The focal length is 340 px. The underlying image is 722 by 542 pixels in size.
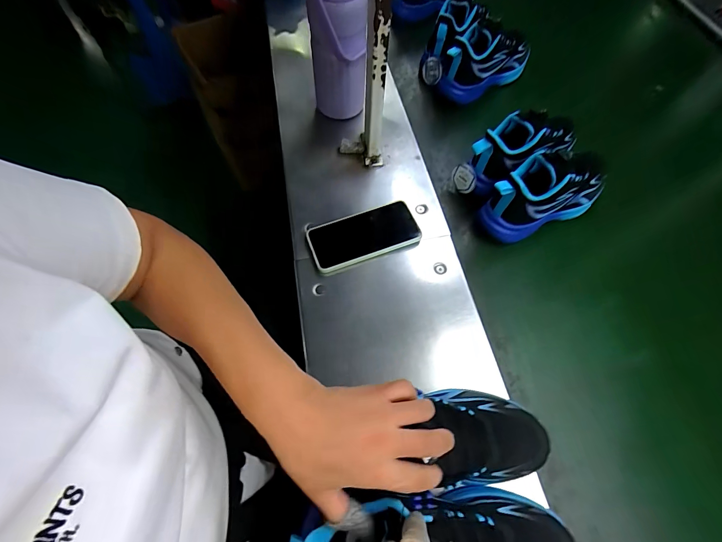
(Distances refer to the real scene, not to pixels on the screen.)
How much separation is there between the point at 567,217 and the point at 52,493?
63.8cm

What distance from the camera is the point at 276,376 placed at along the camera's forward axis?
268 mm

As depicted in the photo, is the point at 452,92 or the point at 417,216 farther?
the point at 452,92

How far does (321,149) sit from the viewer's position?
0.63 meters

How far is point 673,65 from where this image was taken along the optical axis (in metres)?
0.96

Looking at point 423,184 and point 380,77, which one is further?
point 423,184

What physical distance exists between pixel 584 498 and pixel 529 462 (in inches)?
5.03

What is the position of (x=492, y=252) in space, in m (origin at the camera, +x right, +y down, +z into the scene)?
(0.207, -0.030, 0.536)

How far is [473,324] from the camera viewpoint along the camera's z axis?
474 millimetres

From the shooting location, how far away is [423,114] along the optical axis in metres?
0.72

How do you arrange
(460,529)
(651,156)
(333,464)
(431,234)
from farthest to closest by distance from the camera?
(651,156) > (431,234) > (460,529) > (333,464)

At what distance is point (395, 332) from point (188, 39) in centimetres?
114.0

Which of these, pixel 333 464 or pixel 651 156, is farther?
pixel 651 156

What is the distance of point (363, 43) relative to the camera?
19.80 inches

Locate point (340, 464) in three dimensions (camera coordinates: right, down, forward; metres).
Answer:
(-0.015, 0.139, 0.244)

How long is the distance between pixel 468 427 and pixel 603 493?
226mm

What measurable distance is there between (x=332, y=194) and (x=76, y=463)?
17.61 inches

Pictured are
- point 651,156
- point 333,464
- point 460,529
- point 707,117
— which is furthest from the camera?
point 651,156

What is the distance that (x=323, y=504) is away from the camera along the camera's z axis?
25.5cm

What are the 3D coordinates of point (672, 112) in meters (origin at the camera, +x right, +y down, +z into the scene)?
(0.928, -0.473, 1.010)

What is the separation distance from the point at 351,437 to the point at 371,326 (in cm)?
23.7

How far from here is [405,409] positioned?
0.27 metres

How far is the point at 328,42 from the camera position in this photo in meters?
0.53
